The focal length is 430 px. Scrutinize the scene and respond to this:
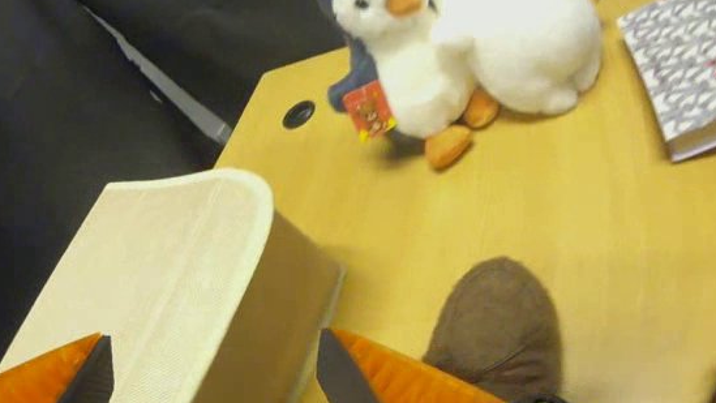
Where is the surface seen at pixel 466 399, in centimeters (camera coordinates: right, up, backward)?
(3.5, -6.2, -10.6)

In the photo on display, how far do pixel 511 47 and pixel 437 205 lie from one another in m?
0.172

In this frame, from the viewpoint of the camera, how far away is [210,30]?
74.5 centimetres

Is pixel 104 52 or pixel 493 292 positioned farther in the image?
pixel 104 52

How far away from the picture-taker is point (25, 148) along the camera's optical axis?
660mm

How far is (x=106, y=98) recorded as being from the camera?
79.2 centimetres

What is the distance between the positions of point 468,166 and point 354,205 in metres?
0.128

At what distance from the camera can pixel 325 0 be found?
12.47 inches

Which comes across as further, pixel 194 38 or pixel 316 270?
pixel 194 38

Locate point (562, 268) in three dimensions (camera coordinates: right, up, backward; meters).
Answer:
(0.162, -0.059, -0.300)

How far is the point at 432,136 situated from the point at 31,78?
0.795 metres

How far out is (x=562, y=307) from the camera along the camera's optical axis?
282mm

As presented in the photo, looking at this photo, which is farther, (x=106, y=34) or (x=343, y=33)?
(x=106, y=34)

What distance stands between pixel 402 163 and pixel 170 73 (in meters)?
0.760

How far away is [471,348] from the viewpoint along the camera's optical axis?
0.248 metres

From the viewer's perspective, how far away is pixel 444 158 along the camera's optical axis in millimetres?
403

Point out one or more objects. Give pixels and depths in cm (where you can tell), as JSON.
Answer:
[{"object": "cream storage box", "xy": [189, 309]}, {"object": "table", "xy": [581, 205], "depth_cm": 31.8}]

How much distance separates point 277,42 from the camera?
74.2 cm
